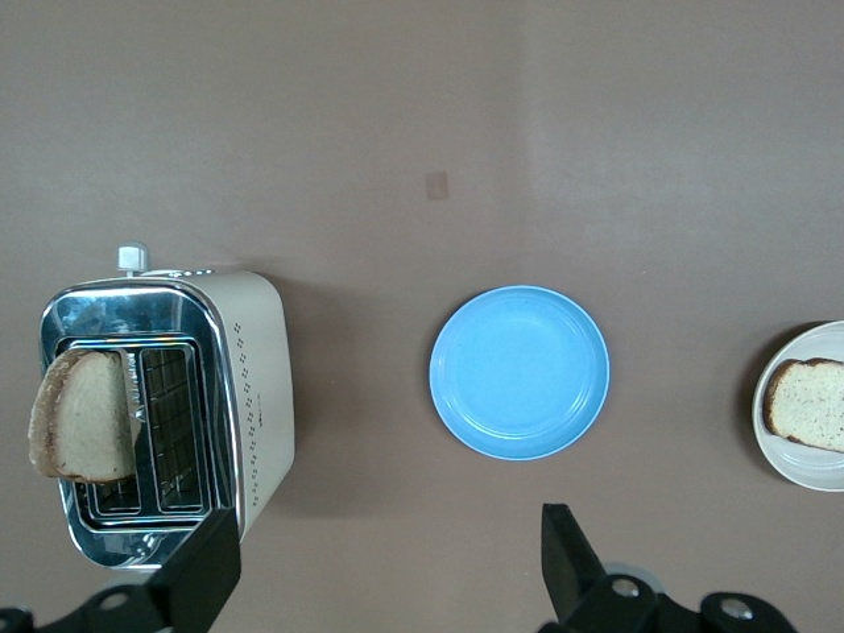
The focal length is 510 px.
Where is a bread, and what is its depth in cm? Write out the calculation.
Pixel: (805, 394)
Edges: (803, 361), (803, 443)
Size in pixels = 443 - 361 = 82 px
True size: about 9.4 cm
Distance = focal length * true size / size in pixels = 510 * 9.4 / 82 = 58.5 cm
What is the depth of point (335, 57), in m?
0.540
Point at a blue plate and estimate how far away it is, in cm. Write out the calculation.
Pixel: (520, 359)
Edges: (430, 373), (608, 373)
Size in pixels = 608 - 430 = 178 px
True size: about 19.8 cm
Distance = focal length * true size / size in pixels = 510 * 19.8 / 178 = 56.7 cm
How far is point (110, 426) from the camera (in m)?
0.412
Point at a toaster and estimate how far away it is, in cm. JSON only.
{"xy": [198, 335], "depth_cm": 40.2}
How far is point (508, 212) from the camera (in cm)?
56.1
